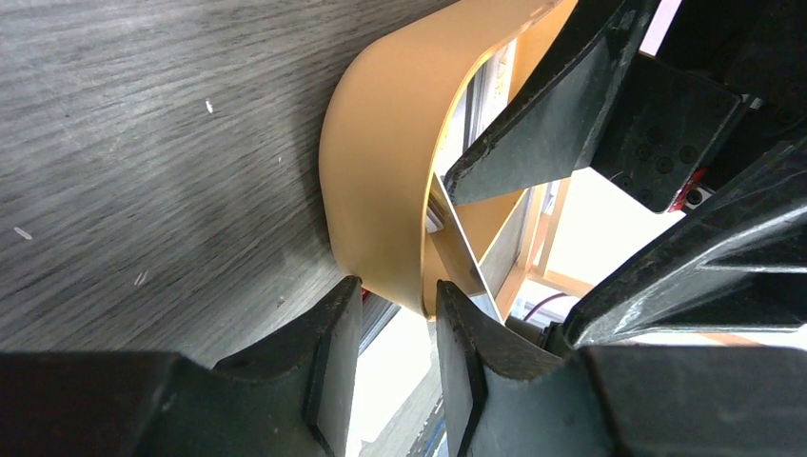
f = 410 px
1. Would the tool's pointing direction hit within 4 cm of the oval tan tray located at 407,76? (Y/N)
N
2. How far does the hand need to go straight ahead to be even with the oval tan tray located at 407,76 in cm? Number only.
2.5
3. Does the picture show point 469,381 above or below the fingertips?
below
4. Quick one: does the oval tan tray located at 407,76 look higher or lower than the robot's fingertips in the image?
higher
